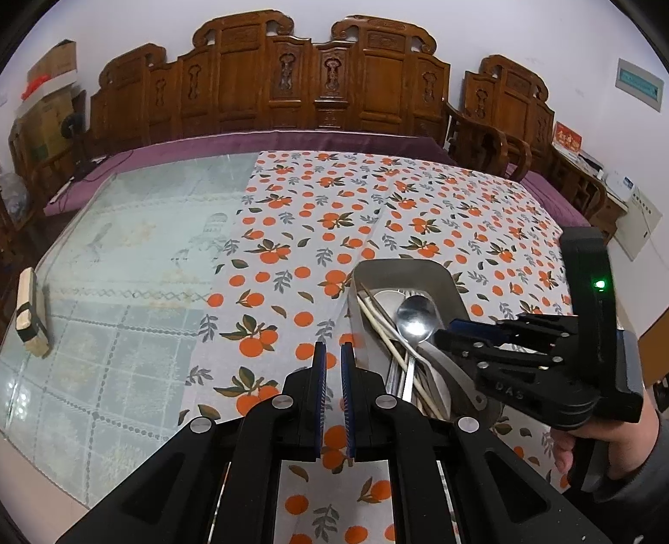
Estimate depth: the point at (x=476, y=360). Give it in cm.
Looks like 15.4 cm.

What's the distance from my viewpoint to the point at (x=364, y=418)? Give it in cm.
7.4 cm from the camera.

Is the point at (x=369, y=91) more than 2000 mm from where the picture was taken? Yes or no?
No.

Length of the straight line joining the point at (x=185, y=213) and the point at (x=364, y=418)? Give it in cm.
About 50.6 cm, straight-line.

